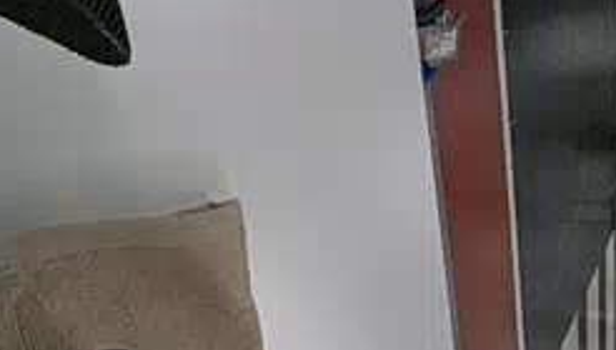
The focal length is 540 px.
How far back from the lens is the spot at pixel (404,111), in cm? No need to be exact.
53 centimeters
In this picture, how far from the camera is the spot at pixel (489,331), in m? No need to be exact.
3.01 meters
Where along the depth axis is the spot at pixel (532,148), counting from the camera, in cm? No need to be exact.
353 centimeters
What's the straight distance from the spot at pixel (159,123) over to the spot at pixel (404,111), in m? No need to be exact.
0.28 meters
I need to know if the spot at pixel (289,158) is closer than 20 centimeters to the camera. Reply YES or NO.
NO
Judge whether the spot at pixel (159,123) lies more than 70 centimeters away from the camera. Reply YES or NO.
NO
